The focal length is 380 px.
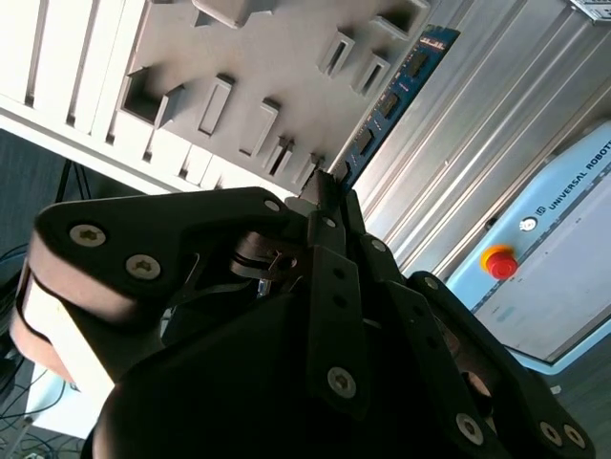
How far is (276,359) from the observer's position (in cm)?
7.3

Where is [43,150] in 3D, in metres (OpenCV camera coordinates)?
(-0.877, -0.255, 1.257)

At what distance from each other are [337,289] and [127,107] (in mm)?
310

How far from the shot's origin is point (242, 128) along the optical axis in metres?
0.369

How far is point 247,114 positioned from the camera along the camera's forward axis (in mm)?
362

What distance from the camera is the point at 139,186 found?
41.1 cm

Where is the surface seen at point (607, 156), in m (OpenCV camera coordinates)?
(0.284, -0.066, 0.350)

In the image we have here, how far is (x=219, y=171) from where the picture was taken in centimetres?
40.1

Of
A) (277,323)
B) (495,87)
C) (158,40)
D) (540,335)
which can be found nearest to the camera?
(277,323)

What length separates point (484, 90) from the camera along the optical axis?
35.3 cm

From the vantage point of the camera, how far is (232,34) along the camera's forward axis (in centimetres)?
32.7

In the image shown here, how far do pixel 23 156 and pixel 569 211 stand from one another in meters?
1.523

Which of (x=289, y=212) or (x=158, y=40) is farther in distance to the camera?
(x=158, y=40)

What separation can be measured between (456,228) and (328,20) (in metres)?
0.260

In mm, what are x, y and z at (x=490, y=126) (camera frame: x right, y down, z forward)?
(184, -99, 371)

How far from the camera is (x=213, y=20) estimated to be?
0.321 metres

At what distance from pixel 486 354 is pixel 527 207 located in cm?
33.1

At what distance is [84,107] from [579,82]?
0.474 m

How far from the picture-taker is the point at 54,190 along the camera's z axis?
1.320 m

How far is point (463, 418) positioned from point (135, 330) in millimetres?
66

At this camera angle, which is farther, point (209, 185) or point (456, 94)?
point (209, 185)

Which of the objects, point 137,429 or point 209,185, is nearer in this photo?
point 137,429

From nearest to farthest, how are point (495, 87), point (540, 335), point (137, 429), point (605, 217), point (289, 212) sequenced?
point (137, 429), point (289, 212), point (495, 87), point (605, 217), point (540, 335)
